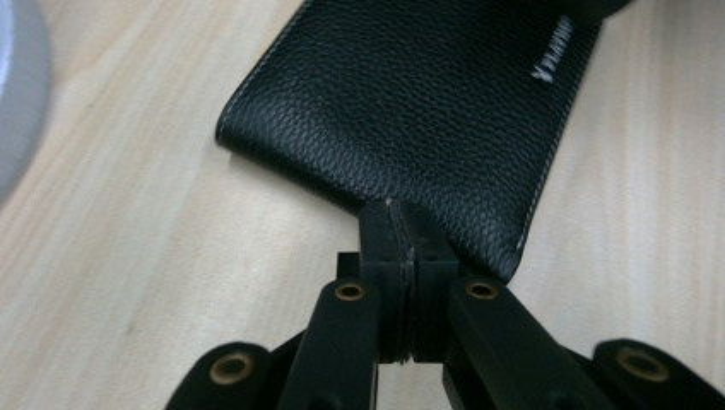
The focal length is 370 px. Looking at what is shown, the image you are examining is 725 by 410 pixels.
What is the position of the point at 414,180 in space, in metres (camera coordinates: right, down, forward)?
(0.016, -0.008, 0.114)

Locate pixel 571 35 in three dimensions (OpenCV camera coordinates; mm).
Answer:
(83, -68, 146)

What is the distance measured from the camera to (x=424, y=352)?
0.262ft

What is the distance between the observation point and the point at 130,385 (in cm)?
10.6

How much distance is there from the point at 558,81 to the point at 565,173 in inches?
1.39

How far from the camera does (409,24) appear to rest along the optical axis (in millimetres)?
138

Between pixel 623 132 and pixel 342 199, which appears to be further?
pixel 623 132

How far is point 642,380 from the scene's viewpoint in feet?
0.178

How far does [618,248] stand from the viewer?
0.127m

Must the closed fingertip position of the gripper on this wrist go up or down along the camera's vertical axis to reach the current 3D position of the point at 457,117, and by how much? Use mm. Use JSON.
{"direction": "up", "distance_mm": 38}

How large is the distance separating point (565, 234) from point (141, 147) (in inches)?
5.89

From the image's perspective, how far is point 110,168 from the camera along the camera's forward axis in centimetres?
12.5

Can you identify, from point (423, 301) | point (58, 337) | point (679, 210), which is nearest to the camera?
point (423, 301)

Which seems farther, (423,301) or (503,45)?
(503,45)

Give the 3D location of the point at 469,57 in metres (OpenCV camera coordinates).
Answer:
(0.039, -0.055, 0.137)

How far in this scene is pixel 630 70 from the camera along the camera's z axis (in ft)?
0.494

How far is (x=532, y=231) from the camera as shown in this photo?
127 mm

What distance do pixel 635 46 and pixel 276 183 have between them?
15.8cm

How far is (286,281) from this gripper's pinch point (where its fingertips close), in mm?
38

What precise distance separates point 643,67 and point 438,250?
0.459 feet

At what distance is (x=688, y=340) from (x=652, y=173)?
5.9 centimetres

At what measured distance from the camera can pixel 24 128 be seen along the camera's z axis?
12.3cm

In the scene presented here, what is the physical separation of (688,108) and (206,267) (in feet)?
0.627

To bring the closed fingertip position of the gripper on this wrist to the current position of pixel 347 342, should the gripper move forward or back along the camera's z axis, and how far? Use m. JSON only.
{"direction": "back", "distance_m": 0.055}

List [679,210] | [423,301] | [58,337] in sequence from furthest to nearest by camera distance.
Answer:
[679,210] > [58,337] > [423,301]

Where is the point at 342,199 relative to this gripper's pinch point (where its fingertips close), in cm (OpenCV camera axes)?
(-1.6, -0.9, 0.6)
